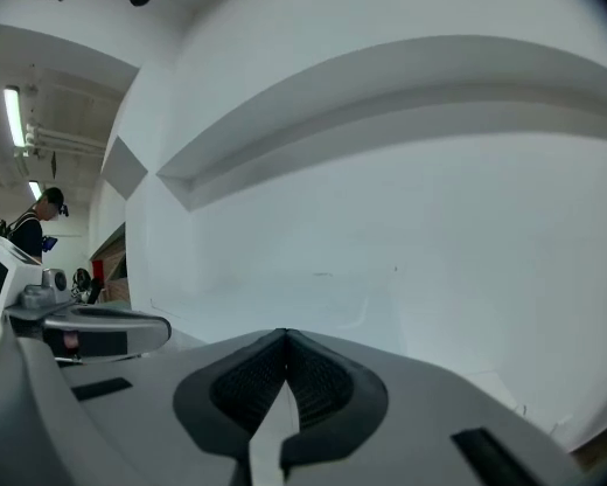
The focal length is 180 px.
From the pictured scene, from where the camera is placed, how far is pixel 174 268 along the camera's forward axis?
60.2 cm

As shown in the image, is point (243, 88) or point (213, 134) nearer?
point (243, 88)

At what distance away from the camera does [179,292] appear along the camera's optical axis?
23.78 inches

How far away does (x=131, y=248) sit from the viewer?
61.2 centimetres

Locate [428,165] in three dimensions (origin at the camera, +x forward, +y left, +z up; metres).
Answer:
(0.340, -0.287, 0.174)

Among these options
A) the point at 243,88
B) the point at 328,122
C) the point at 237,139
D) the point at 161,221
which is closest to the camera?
the point at 243,88

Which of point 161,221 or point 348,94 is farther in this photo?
point 161,221

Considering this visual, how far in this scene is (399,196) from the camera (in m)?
0.370

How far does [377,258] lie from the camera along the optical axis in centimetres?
38.9

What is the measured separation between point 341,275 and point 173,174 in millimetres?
753

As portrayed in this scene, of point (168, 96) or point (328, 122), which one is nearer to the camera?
point (328, 122)

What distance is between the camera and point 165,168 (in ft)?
1.771

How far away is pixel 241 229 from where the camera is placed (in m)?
0.558

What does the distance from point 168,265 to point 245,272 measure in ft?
1.129

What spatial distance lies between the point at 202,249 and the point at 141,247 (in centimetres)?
25.4

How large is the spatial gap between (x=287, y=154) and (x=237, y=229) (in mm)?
290

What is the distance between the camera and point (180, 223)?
25.42 inches

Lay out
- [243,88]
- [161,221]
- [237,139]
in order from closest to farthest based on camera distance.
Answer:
[243,88], [237,139], [161,221]

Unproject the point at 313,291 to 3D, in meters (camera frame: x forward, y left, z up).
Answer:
(0.451, -0.027, -0.127)

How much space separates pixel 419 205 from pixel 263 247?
425 mm

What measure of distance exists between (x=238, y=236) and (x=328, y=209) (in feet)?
1.021

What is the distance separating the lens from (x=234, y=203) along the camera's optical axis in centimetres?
57.3

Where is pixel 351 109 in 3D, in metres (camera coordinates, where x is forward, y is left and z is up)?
(0.406, -0.137, 0.362)
